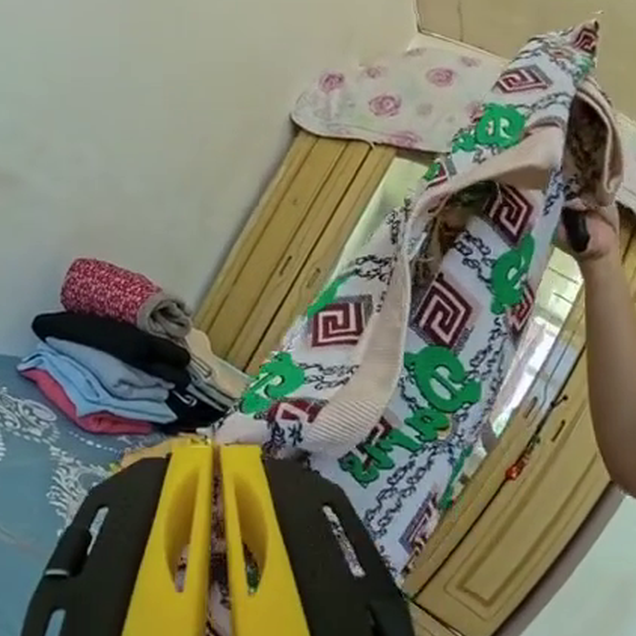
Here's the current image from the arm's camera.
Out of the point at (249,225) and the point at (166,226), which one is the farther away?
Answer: the point at (249,225)
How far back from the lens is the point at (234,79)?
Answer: 1.44 m
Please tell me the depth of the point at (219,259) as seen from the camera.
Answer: 1.83 m
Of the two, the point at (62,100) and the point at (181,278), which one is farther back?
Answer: the point at (181,278)
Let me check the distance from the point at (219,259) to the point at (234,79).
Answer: 0.74 m
